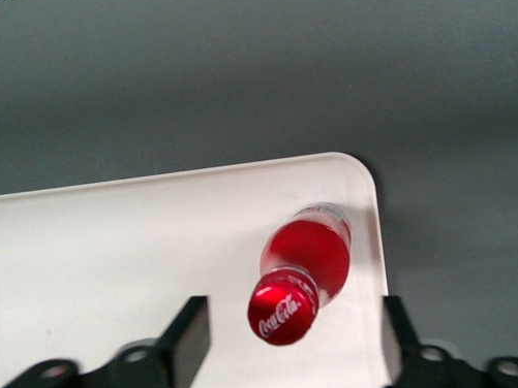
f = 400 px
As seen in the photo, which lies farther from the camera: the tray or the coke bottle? The tray sits farther back.
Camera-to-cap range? The cap sits about 5.8 in away.
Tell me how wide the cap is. Probably around 1.0 in.
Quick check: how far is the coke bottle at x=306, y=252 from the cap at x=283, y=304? About 2.2 in.
